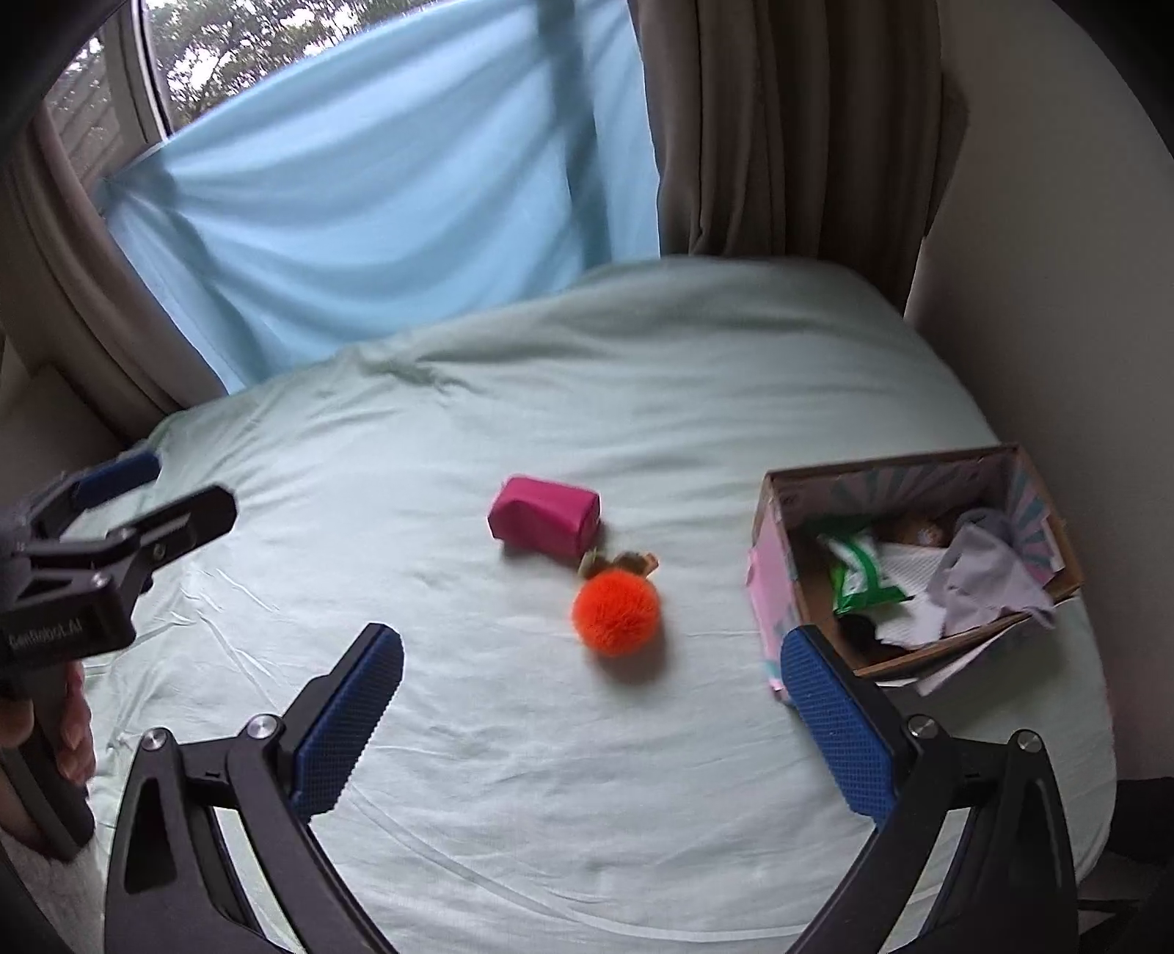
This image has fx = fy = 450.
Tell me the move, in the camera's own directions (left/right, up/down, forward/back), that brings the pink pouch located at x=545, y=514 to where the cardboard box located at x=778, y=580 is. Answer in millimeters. Right by 173 mm, down by 45 mm, back by 96 mm
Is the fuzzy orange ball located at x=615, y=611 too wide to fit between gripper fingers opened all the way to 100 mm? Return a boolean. False
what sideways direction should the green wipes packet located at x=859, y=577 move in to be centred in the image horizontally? Left
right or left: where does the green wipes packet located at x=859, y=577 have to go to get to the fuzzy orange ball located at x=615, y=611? Left
